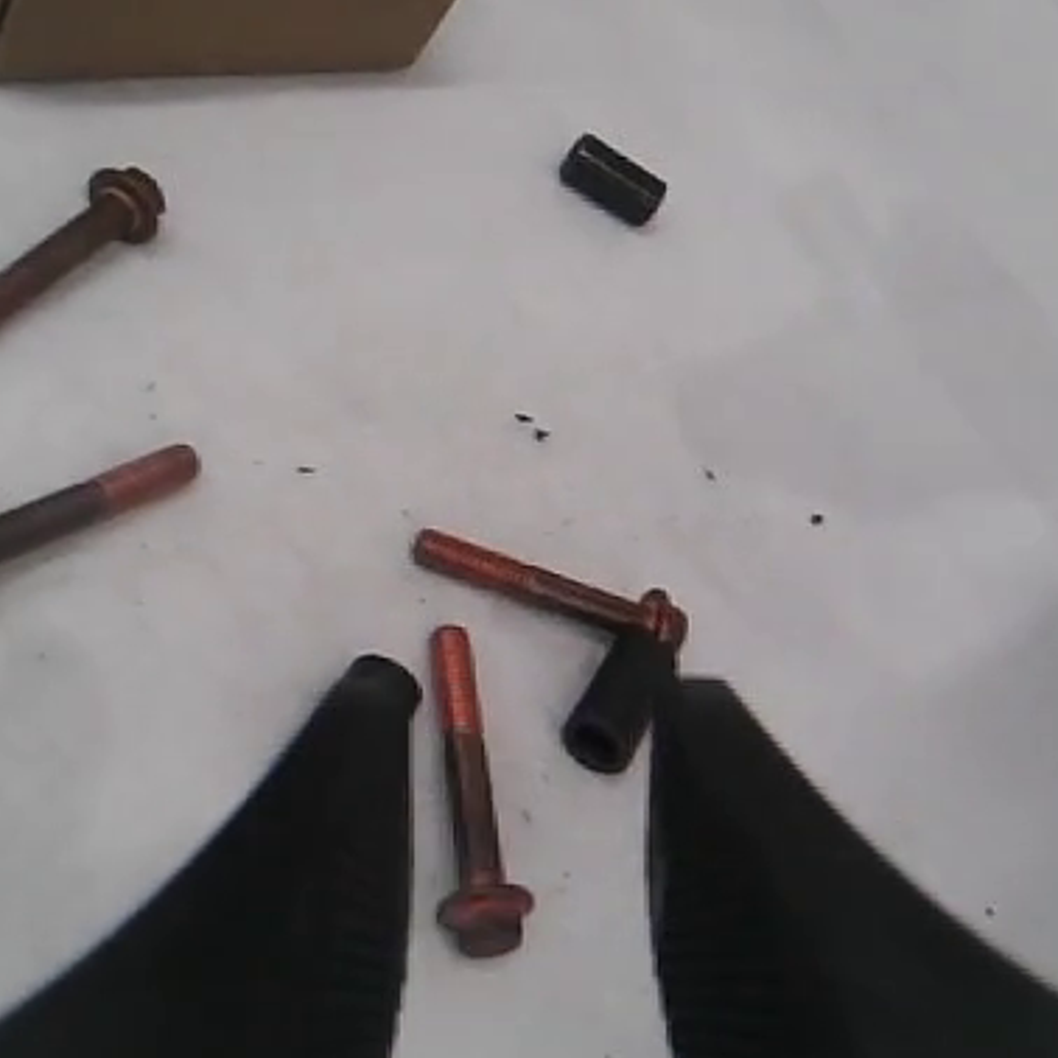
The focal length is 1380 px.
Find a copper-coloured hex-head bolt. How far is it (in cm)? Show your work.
Pixel: (449, 555)
Edges: (411, 551), (687, 626)
Apparent span = sqrt((687 - 411)^2 + (626 - 551)^2) = 286 px
True span ≈ 7.4 cm
Distance from the camera = focal length * true span / apparent span = 1380 * 7.4 / 286 = 35.7 cm
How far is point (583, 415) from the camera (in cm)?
40.5
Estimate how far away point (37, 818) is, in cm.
26.0
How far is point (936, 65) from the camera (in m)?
0.692
